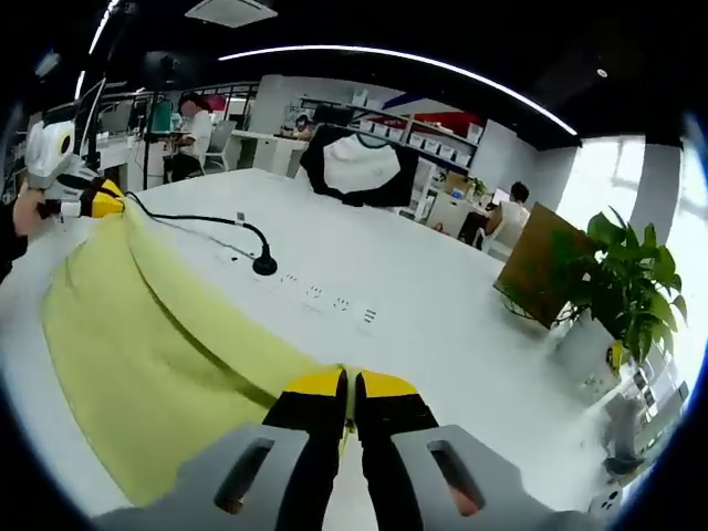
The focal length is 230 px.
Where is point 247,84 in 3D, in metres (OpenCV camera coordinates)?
(-2.933, -5.078, 4.600)

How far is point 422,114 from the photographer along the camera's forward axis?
4.03 metres

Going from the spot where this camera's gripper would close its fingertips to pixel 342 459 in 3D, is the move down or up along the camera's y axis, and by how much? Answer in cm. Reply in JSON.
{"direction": "down", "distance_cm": 10.4}

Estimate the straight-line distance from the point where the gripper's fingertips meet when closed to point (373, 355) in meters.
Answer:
0.14

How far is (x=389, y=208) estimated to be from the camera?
83.2 cm

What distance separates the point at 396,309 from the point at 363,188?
0.59m

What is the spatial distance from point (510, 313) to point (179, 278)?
0.58 m

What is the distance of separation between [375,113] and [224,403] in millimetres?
5351

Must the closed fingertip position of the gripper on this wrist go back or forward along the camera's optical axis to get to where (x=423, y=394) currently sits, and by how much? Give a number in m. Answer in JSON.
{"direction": "forward", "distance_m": 0.092}

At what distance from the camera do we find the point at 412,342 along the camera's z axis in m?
0.29

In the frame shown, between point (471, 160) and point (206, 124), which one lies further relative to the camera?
point (471, 160)

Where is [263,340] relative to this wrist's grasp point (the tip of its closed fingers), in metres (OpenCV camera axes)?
(-0.067, -0.008, 0.008)

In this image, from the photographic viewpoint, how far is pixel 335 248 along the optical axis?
0.46 metres

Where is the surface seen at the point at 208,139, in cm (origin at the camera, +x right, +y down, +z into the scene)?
(-144.1, -126.0, 177.6)

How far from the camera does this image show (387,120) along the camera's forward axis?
421.8 cm

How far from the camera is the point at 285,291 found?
1.007 ft

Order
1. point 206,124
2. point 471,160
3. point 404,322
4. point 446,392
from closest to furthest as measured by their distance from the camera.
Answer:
1. point 446,392
2. point 404,322
3. point 206,124
4. point 471,160

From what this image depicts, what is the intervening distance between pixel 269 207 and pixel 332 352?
1.421 feet

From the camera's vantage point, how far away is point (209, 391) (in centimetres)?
12.9

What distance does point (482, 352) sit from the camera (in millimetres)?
302

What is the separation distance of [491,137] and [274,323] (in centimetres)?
516.2

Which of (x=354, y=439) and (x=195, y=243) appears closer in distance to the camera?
(x=354, y=439)

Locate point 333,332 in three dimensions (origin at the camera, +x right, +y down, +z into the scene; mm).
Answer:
(-21, 80, 269)

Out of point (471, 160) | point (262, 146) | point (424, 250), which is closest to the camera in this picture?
point (424, 250)

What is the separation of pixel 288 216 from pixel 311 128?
155.87 inches

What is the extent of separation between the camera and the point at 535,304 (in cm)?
44.8

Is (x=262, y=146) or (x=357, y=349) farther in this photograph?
(x=262, y=146)
